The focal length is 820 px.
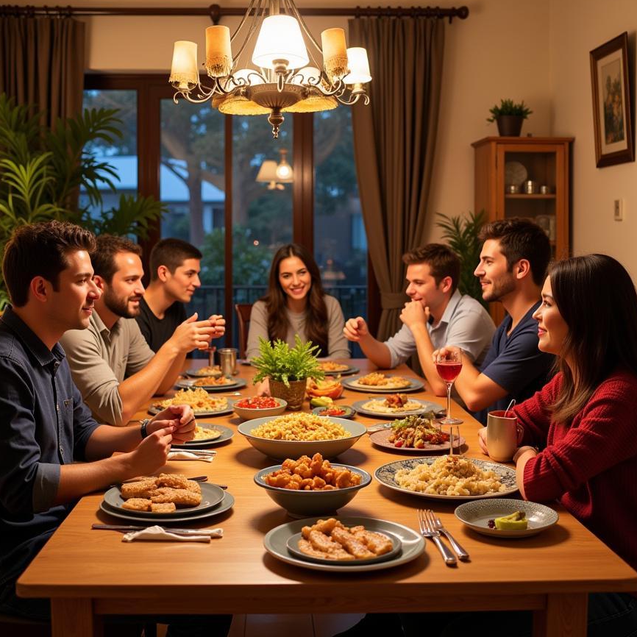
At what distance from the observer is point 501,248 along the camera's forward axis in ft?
9.08

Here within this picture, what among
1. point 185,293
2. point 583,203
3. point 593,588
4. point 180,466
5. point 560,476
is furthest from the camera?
point 583,203

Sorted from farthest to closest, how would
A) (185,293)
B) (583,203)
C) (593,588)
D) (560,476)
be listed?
(583,203) > (185,293) > (560,476) > (593,588)

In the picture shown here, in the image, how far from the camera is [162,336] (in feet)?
12.4

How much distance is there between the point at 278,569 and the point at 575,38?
15.5ft

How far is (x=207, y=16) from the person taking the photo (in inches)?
215

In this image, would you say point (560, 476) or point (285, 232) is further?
point (285, 232)

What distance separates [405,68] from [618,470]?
426 centimetres

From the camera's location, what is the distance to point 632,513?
5.44 ft

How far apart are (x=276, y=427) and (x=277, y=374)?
613 mm

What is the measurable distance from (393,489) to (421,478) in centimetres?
7

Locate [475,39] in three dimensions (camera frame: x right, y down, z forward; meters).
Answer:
(1.07, -1.91, 5.58)

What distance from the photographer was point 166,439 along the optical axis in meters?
1.74

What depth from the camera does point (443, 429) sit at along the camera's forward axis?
7.55 ft

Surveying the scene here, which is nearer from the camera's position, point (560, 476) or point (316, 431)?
point (560, 476)

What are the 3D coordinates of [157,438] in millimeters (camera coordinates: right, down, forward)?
(-341, 252, 1728)

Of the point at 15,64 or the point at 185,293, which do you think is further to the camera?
the point at 15,64

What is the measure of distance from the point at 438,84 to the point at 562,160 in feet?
3.19

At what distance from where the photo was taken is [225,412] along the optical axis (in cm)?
260

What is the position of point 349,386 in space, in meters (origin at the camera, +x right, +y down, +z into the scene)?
(0.12, 0.26, 3.11)

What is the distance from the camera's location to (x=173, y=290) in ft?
12.2

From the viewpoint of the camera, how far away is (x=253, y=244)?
5834 mm

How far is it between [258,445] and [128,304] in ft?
3.90
